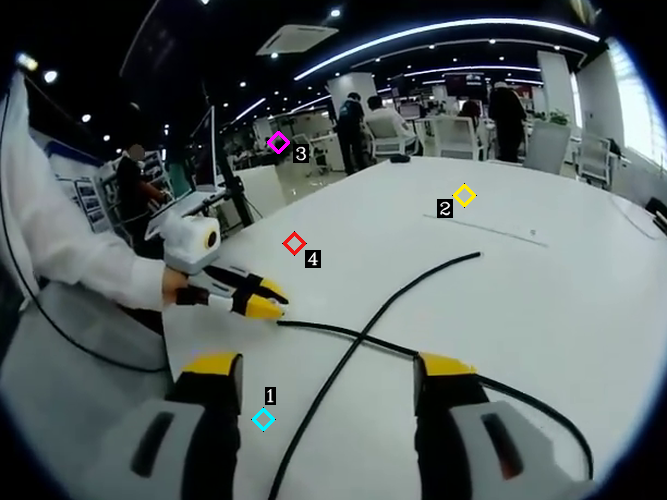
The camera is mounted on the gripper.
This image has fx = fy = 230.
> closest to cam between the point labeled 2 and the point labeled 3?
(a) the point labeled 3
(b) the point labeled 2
b
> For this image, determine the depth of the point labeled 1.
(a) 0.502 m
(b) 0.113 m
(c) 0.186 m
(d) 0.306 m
c
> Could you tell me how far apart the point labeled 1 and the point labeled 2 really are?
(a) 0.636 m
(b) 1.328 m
a
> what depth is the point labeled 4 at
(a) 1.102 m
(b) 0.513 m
b
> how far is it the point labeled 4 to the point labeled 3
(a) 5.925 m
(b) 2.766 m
a
